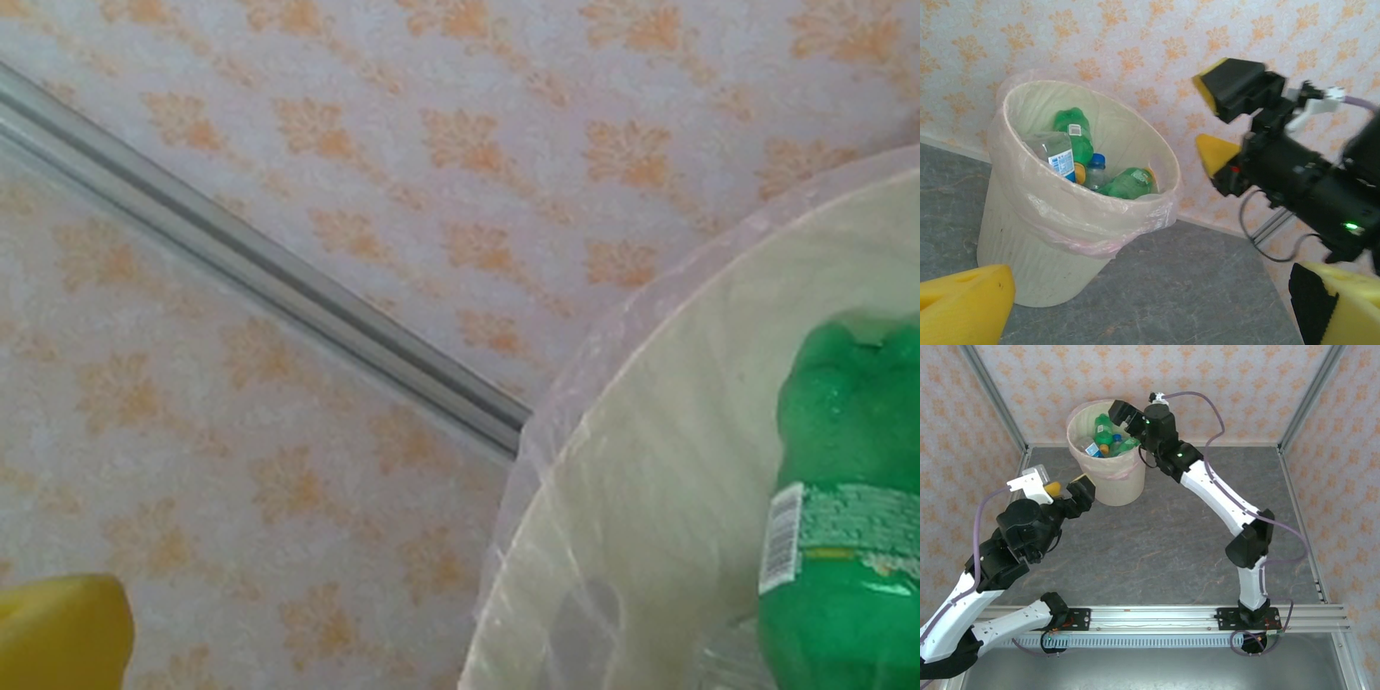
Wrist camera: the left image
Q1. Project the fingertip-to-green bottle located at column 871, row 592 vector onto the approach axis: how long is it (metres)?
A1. roughly 0.116 metres

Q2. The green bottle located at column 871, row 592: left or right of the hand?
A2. right

